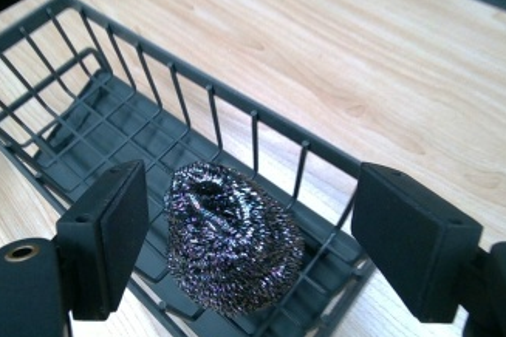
quick check: the basket or the shiny steel-wool scouring ball closer to cam?
A. the basket
B. the shiny steel-wool scouring ball
=> B
the shiny steel-wool scouring ball how wide
A. 290 mm
B. 61 mm
C. 134 mm
=> B
